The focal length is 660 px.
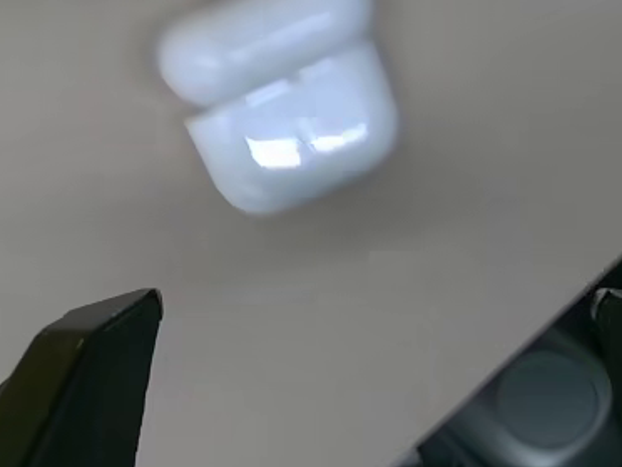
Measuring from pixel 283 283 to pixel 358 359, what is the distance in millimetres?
33

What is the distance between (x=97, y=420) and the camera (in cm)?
7.4

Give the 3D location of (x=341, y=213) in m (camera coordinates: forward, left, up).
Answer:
(0.176, -0.008, 0.005)

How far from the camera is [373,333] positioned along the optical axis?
7.34 inches

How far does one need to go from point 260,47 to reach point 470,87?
6.2 cm

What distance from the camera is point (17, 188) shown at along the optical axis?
0.523ft

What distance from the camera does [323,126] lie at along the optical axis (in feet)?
0.504

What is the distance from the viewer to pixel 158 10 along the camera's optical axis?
6.35 inches

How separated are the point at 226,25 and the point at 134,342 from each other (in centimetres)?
8.9

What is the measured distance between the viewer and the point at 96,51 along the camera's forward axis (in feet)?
0.524

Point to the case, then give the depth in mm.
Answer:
(278,86), 154 mm

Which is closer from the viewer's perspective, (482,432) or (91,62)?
(91,62)

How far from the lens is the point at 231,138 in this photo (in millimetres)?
156

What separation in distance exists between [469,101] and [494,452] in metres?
0.227

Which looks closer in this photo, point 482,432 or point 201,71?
point 201,71

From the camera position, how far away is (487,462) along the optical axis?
34.8cm

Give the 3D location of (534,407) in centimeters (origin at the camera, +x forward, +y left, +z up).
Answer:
(33.8, -11.7, -9.1)
